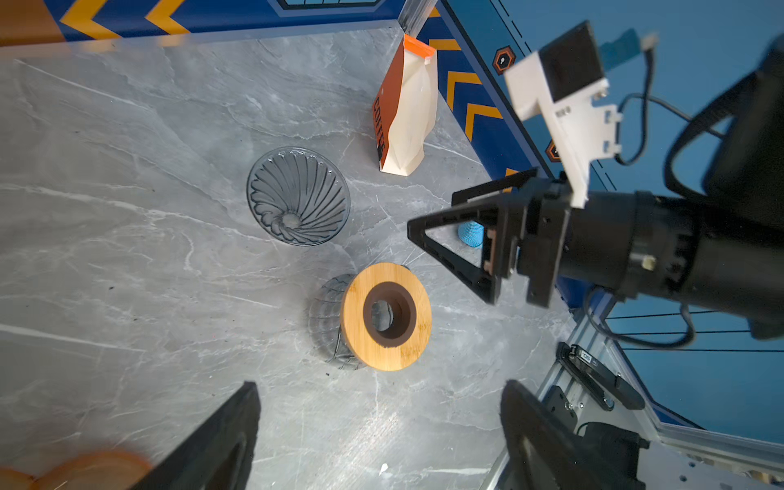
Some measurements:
How far does the TCP still need to travel forward to reach the level of the coffee bag?
Answer:
About 14.5 inches, forward only.
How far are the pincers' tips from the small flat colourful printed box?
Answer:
I can't find the small flat colourful printed box in this picture.
